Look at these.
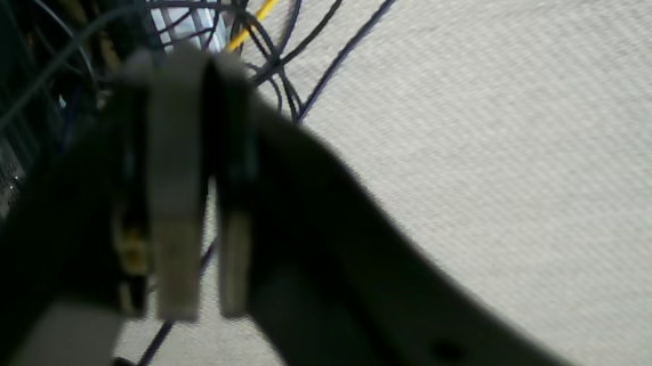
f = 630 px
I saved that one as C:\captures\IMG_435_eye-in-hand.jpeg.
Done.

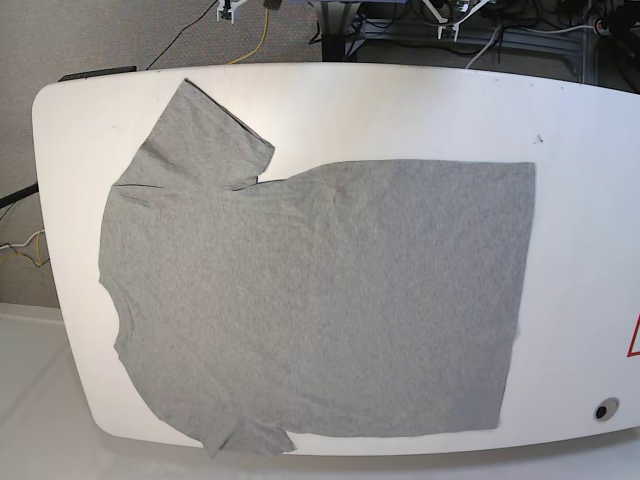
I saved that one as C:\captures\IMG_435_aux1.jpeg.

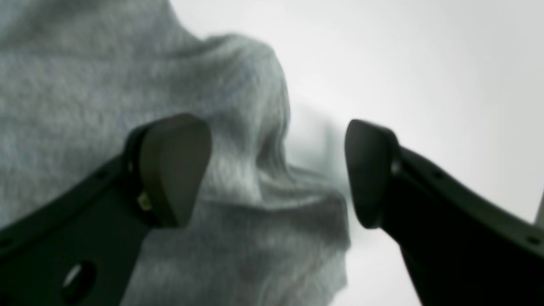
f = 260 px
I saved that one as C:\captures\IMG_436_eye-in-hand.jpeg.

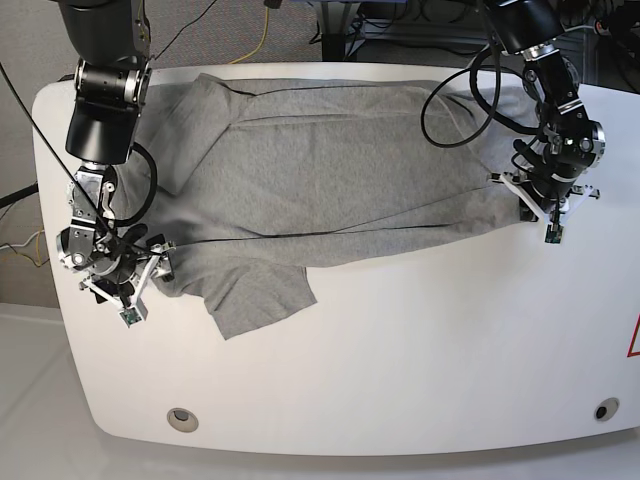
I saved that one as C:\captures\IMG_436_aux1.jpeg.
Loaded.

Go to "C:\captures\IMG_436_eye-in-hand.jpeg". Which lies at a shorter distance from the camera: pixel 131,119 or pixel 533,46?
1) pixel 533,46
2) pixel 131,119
2
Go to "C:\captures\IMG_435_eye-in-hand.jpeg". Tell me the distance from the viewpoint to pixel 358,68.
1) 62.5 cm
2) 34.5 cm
1
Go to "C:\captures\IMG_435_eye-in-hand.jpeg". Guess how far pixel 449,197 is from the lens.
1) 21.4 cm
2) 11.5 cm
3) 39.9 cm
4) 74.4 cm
4
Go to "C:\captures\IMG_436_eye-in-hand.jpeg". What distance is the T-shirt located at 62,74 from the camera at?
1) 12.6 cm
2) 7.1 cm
1
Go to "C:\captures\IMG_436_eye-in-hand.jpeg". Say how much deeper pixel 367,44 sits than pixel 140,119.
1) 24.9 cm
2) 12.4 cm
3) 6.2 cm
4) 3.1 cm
4
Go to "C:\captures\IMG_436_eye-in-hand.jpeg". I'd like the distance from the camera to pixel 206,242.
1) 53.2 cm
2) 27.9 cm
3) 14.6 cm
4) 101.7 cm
3
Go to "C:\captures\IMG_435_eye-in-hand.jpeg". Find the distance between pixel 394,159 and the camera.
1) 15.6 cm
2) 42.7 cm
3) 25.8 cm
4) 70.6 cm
4
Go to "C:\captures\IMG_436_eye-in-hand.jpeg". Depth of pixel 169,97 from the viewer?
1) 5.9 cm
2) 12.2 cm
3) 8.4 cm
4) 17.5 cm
2
